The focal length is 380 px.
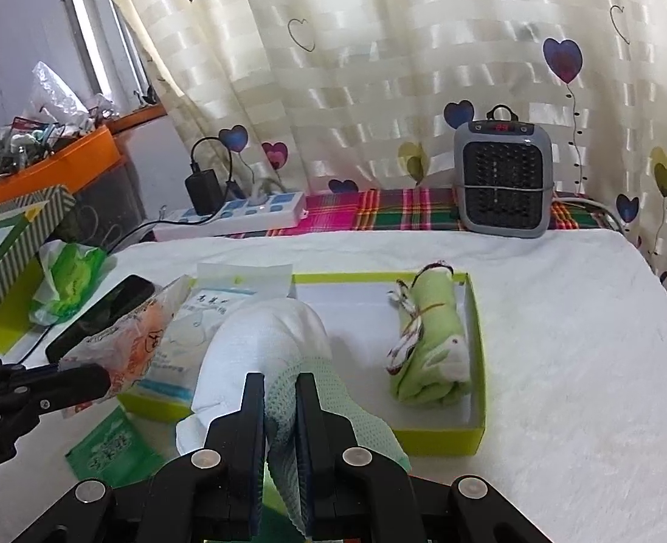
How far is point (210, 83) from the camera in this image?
1.619 ft

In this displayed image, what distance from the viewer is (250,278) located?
346mm

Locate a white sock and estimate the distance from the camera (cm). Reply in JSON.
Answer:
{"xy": [262, 345], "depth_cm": 12.7}

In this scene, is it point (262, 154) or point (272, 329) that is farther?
point (262, 154)

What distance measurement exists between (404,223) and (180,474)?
458mm

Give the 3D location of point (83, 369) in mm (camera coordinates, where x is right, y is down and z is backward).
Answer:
(-122, 48, -150)

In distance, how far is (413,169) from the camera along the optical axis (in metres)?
0.554

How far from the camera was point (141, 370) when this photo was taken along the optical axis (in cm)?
17.6

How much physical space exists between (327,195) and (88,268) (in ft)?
1.291

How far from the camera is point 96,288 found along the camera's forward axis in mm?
460

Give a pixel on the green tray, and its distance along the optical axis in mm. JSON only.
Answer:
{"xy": [475, 369], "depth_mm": 238}

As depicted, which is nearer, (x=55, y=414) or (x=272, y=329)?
(x=272, y=329)

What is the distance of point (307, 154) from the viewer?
57.1 cm

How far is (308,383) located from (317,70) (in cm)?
47.6

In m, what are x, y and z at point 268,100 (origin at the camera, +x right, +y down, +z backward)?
(-0.094, -0.270, -0.538)

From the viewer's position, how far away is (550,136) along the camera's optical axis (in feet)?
1.538

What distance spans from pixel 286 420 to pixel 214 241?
1.473ft

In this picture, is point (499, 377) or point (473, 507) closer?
point (473, 507)

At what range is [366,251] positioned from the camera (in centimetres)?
43.2
